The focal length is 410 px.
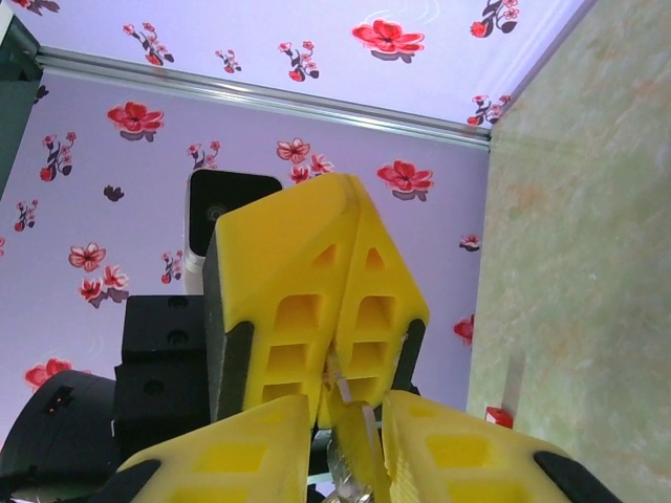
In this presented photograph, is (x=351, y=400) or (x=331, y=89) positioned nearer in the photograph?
(x=351, y=400)

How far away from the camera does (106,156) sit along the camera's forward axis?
826mm

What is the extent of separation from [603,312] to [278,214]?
1.299 feet

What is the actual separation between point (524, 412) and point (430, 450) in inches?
19.52

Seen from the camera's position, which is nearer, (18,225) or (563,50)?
(563,50)

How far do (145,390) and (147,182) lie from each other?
78.7 centimetres

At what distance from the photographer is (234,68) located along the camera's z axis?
817 millimetres

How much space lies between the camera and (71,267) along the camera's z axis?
77.3 cm

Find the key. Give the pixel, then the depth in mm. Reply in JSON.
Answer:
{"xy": [339, 384], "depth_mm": 100}

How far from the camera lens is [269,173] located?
0.844 meters

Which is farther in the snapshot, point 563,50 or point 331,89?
point 331,89

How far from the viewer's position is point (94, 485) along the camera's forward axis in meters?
0.157

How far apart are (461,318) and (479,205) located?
0.784ft

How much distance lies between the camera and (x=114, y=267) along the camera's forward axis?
0.779m

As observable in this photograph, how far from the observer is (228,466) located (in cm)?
7.2

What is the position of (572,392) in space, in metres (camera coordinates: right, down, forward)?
(0.236, 0.141, 0.407)

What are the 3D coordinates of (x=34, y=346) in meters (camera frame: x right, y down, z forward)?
(-0.558, 0.172, 0.740)

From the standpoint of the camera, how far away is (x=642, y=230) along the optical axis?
1.158 feet
